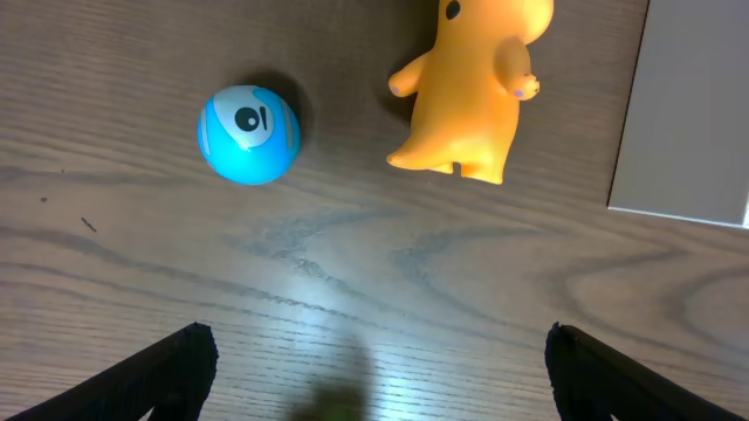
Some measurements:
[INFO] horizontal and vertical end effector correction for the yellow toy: right by 50 mm, up by 42 mm
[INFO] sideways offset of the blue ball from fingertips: left by 68 mm
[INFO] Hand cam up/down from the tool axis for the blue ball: up
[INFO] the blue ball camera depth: 204 mm
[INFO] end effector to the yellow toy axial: 143 mm
